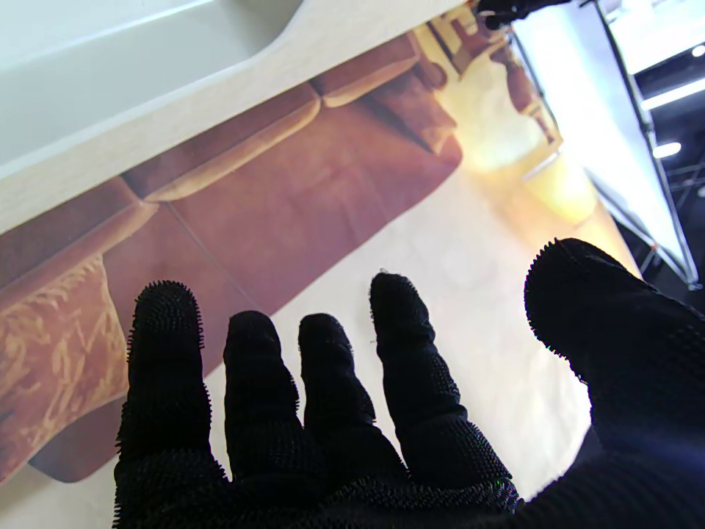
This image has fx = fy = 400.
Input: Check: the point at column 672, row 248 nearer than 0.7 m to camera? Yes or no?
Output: no
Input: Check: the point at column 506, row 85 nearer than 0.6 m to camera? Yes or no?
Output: no
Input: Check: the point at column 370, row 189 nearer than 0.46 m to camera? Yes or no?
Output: no
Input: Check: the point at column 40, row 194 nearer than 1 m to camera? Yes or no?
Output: yes
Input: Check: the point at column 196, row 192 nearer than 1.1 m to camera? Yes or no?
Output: yes
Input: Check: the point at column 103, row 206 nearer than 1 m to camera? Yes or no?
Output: yes
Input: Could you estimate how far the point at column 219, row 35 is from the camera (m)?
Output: 0.274
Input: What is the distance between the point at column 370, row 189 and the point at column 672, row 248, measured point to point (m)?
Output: 1.199
